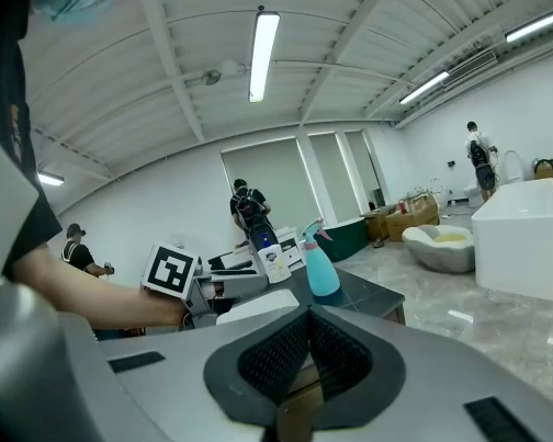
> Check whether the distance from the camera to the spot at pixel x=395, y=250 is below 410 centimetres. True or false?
true
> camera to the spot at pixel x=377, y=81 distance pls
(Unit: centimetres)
roughly 221.5 centimetres
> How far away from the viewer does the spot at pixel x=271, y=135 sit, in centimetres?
roughly 313.3 centimetres
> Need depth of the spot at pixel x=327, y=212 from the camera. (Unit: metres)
roughly 3.279 metres
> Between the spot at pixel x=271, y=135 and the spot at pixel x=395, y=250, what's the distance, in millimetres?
roughly 3066 millimetres
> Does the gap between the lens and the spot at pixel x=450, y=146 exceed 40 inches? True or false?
true
